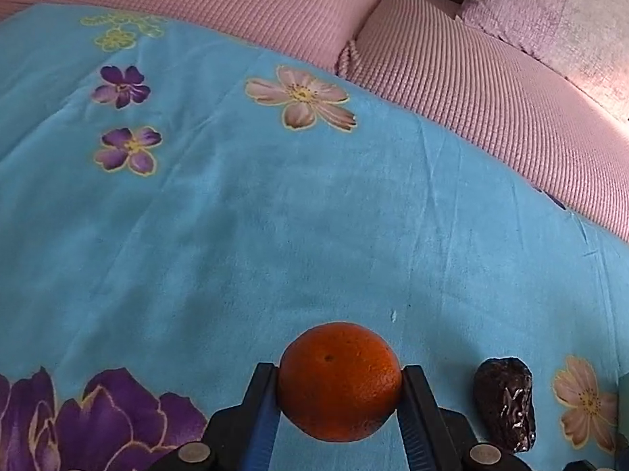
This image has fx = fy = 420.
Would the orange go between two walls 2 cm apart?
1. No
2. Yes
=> 1
